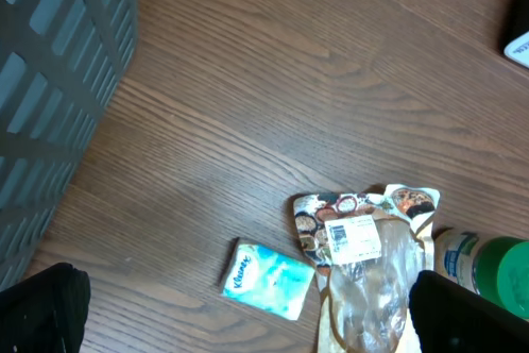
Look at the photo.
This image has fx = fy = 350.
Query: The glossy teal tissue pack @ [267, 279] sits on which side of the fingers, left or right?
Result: right
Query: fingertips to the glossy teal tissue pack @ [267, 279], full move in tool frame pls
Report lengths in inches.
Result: right by 0.8 inches, then down by 6.2 inches, then forward by 6.3 inches
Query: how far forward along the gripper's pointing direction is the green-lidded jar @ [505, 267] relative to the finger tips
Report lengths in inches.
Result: about 5.9 inches
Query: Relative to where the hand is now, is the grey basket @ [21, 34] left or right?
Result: left
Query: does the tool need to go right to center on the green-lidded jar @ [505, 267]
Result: yes
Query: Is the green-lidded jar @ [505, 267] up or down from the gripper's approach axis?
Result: down
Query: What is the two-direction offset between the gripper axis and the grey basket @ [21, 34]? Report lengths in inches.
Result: left by 3.1 inches, then up by 2.3 inches
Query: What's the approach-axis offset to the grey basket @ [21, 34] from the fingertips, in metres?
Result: about 0.059 metres
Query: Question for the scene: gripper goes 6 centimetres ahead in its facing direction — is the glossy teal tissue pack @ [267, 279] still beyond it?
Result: yes
